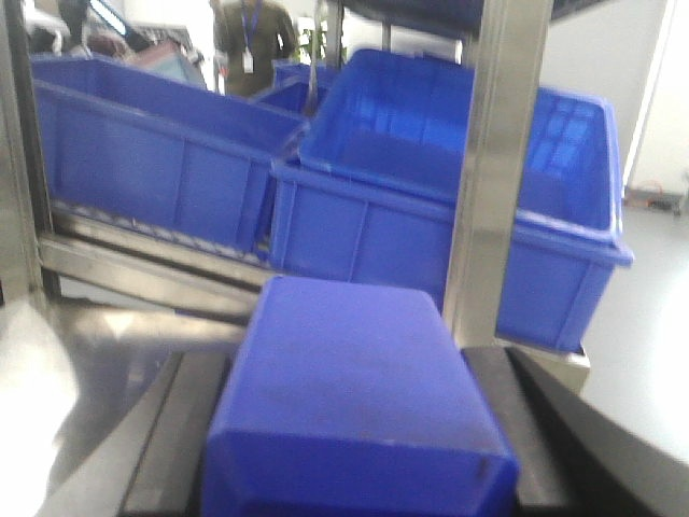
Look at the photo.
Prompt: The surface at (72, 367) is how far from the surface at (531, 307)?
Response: 55.2 centimetres

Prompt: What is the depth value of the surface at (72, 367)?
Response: 58.6 centimetres

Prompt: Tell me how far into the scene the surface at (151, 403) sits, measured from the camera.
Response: 9.0 centimetres

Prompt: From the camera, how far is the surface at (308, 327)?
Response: 10.2 centimetres

